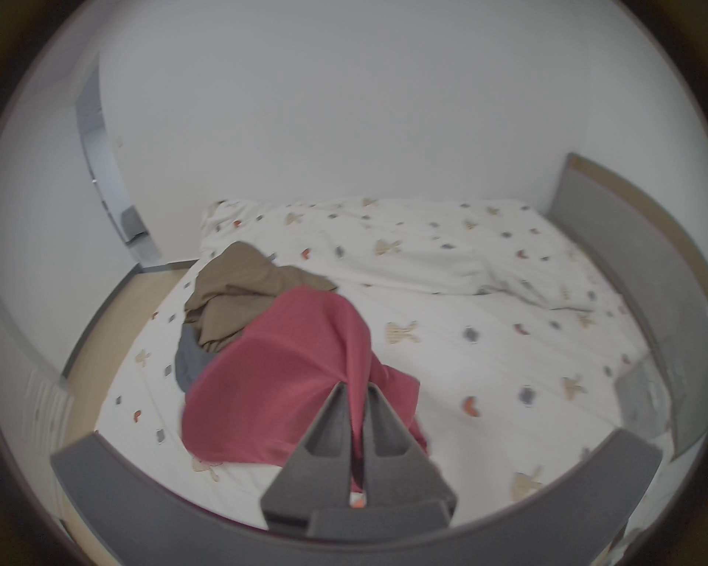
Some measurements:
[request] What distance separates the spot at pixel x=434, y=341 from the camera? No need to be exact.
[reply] Maybe 41 cm.
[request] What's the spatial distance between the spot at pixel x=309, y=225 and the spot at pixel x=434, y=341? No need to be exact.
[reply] 59 cm
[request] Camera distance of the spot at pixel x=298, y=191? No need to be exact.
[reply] I'd estimate 89 cm.
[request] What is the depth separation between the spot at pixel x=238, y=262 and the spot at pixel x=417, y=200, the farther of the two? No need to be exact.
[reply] The spot at pixel x=417, y=200 is 44 cm farther back.
